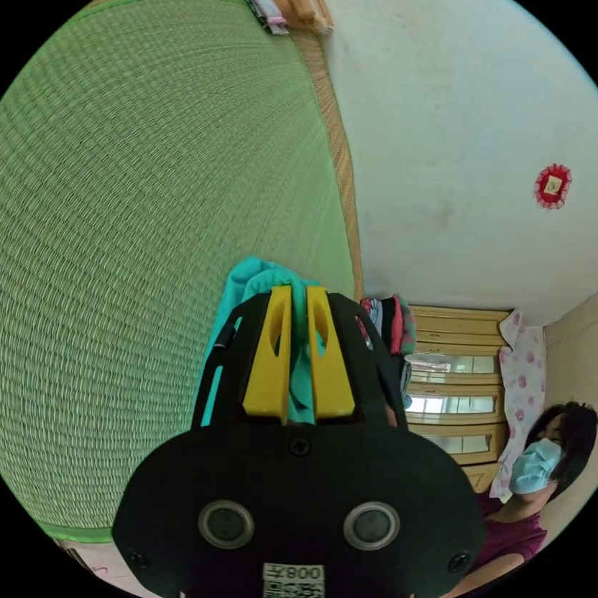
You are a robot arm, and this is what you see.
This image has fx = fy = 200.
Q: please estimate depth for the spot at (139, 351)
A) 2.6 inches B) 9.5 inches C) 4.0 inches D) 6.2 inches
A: D
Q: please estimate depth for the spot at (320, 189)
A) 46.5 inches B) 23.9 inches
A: B
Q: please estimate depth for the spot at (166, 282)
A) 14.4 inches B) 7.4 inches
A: B
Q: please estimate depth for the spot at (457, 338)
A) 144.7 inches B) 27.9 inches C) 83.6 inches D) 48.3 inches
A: C
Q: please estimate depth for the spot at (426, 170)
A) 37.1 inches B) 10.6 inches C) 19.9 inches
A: A
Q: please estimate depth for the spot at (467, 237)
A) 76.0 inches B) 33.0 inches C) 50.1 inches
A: C
